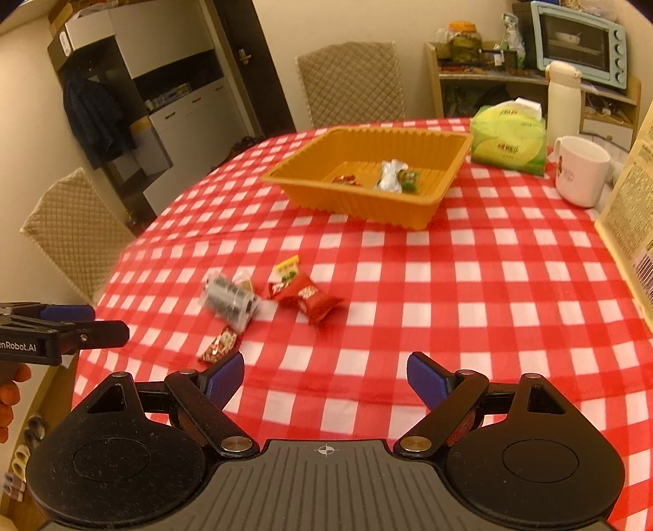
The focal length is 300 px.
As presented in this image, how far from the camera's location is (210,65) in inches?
95.52

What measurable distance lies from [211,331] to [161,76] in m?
2.777

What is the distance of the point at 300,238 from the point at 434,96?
3.357 ft

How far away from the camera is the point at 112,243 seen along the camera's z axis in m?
1.213

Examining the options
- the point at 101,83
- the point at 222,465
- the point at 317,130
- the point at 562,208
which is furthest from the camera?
the point at 101,83

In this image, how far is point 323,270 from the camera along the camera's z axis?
358 millimetres

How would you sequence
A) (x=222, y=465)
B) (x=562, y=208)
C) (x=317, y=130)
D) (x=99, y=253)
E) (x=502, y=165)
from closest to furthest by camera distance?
(x=222, y=465) → (x=562, y=208) → (x=502, y=165) → (x=317, y=130) → (x=99, y=253)

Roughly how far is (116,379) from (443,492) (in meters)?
0.093

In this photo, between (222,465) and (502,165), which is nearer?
(222,465)

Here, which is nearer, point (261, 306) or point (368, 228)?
point (261, 306)

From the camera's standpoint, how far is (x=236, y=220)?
50.0 centimetres

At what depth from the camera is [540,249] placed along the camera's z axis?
0.291 meters

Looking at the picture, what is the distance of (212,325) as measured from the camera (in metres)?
0.343

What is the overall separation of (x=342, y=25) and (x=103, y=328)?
4.895ft

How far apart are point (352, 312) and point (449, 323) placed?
97 mm

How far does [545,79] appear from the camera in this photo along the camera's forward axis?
696 mm

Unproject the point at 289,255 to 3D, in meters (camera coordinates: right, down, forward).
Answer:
(-0.048, -0.036, 0.393)

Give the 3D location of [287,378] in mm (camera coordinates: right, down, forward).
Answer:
(-36, 88, 269)

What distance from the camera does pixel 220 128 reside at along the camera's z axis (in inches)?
103.94

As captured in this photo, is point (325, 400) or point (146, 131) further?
point (146, 131)

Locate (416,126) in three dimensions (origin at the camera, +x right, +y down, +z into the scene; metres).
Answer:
(0.206, -0.355, 0.610)

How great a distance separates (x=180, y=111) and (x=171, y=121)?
0.511ft

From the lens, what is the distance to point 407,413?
0.219 m
